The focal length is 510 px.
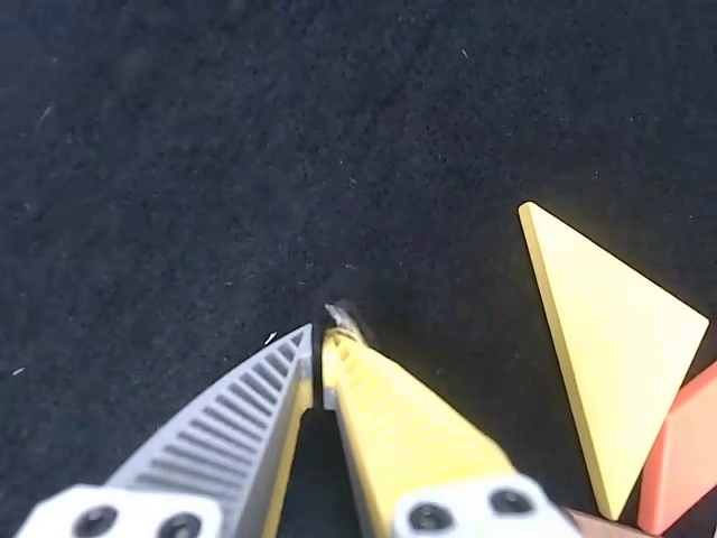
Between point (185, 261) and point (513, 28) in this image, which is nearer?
point (185, 261)

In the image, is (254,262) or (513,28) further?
(513,28)

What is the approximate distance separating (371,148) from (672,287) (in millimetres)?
107

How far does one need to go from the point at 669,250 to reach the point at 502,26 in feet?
0.300

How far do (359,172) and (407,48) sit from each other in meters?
0.044

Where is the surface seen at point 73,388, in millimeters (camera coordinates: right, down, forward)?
(-73, 34, 137)

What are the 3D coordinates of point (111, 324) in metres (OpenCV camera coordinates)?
(-0.065, 0.017, 0.141)

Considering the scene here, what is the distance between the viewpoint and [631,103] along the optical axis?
0.171 m

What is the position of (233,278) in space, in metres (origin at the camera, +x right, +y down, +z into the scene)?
(-0.032, 0.005, 0.146)

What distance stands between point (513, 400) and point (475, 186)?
66 mm

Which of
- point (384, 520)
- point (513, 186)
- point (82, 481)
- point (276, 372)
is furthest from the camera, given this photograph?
point (513, 186)

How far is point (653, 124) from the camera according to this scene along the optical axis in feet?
0.562

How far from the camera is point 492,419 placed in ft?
0.496

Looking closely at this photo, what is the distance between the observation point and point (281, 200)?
5.97 inches

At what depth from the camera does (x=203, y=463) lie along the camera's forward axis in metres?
0.084

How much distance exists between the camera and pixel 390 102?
161 mm

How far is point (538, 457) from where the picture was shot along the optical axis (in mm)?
151

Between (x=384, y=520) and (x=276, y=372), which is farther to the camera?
(x=276, y=372)

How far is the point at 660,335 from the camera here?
154 mm

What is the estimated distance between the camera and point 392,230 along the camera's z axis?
155 millimetres

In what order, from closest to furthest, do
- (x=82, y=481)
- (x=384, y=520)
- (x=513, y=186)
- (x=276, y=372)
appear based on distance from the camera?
(x=384, y=520), (x=276, y=372), (x=82, y=481), (x=513, y=186)

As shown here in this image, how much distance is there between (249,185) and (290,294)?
0.035 metres

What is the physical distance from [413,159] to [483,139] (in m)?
0.024
